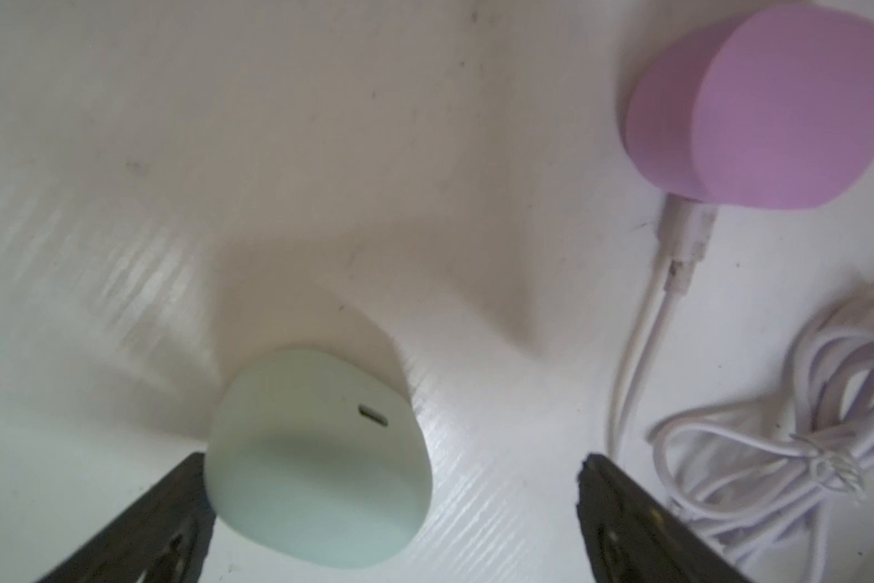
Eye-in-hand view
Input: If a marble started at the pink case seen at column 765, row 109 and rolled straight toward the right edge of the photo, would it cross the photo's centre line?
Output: no
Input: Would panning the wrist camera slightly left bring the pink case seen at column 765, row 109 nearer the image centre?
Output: no
